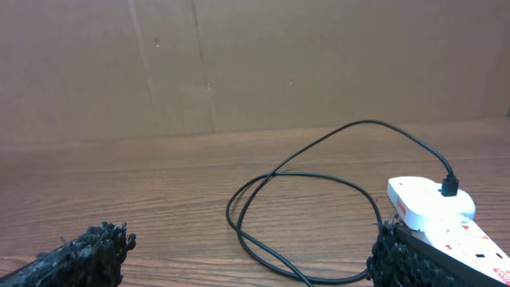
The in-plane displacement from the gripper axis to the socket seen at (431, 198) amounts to 19.4 centimetres to the right and 10.2 centimetres down.
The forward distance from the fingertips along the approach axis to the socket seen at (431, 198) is 15.9 centimetres.
